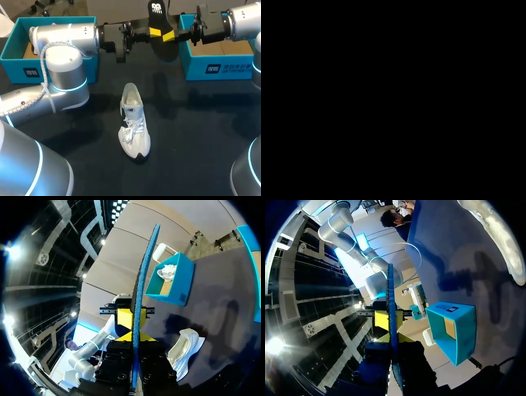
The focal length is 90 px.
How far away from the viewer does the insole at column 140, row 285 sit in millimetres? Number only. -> 82
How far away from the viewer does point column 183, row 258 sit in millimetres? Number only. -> 415
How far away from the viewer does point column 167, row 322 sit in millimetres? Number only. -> 546
